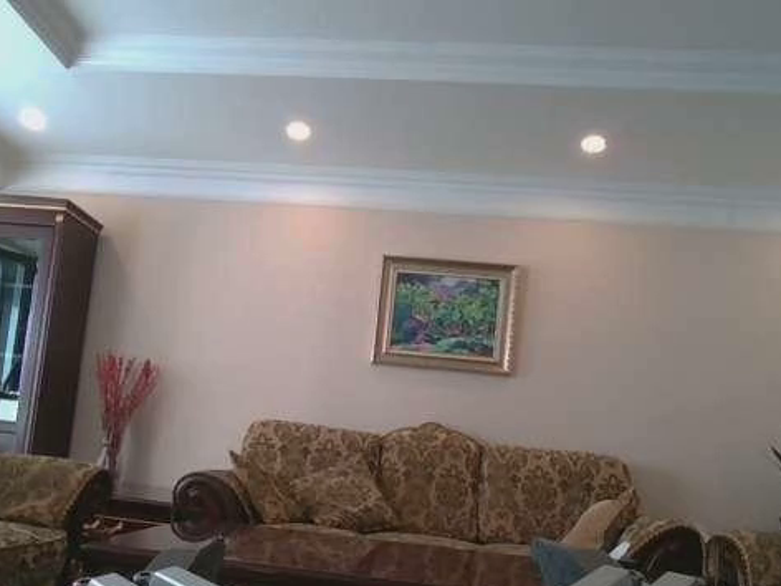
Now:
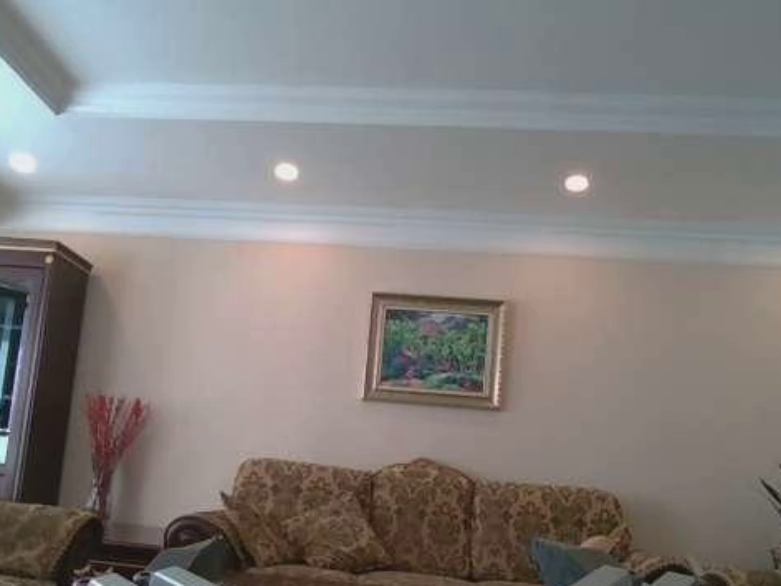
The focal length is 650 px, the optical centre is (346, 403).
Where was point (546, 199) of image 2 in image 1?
[562, 161]
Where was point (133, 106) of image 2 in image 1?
[144, 59]
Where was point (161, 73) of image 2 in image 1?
[172, 25]
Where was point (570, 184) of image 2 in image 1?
[586, 145]
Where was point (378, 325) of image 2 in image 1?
[388, 288]
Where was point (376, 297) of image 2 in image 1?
[387, 260]
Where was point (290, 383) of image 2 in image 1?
[300, 346]
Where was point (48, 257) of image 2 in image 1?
[58, 215]
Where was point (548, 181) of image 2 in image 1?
[564, 142]
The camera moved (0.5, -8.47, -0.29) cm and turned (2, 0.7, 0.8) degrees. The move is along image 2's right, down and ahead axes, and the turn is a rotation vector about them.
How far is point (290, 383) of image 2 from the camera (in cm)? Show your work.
Same point in image 1: (300, 346)
Lens distortion: small
With the camera's turn undone = (300, 346) rotated by (-2, -0.7, -0.8) degrees = (292, 369)
Shift in y = 369 − 383 = -14 px
Pixels from centre = 369 − 403 = -34 px
Depth = (focal length × move down − pixels from centre × move ahead) ÷ shift = (650 × (-8.47) − (-34) × (-0.29)) ÷ (-14) = (-5505.5 − 9.86) ÷ (-14) = -5515.36 ÷ (-14) = 394.0 cm
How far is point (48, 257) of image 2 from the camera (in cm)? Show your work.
Same point in image 1: (58, 215)
Lens distortion: small
With the camera's turn undone = (58, 215) rotated by (-2, -0.7, -0.8) degrees = (49, 242)
Shift in y = 242 − 257 = -15 px
Pixels from centre = 242 − 403 = -161 px
Depth = (focal length × move down − pixels from centre × move ahead) ÷ shift = (650 × (-8.47) − (-161) × (-0.29)) ÷ (-15) = (-5505.5 − 46.69) ÷ (-15) = -5552.19 ÷ (-15) = 370.1 cm
